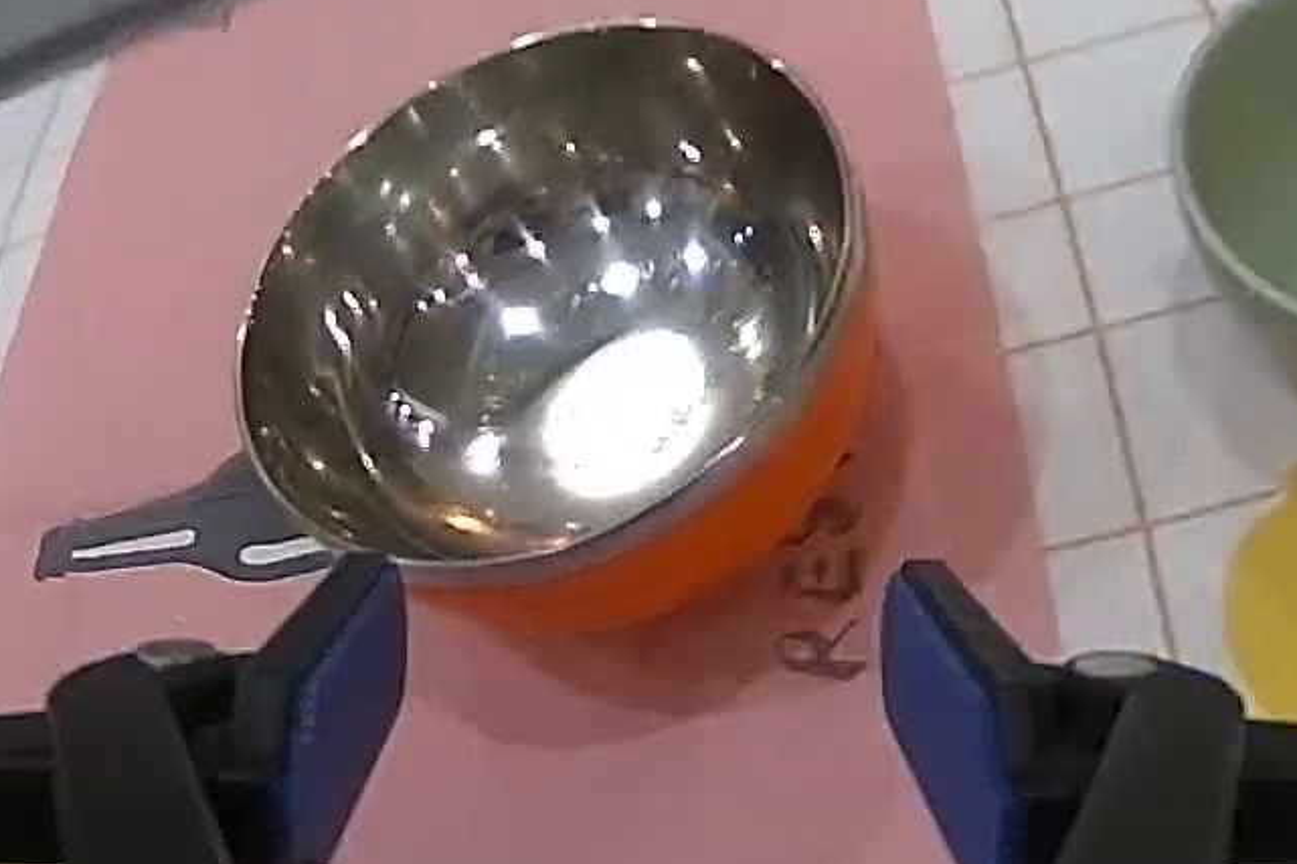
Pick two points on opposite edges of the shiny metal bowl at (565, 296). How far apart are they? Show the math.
Actual size ≈ 12.3 cm
Edge pixels: (279, 493), (821, 114)
Size in the image = √((821 - 279)² + (493 - 114)²) = 661 px
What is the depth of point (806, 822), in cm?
26.5
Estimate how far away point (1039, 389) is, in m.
0.307
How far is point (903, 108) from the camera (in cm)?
37.0
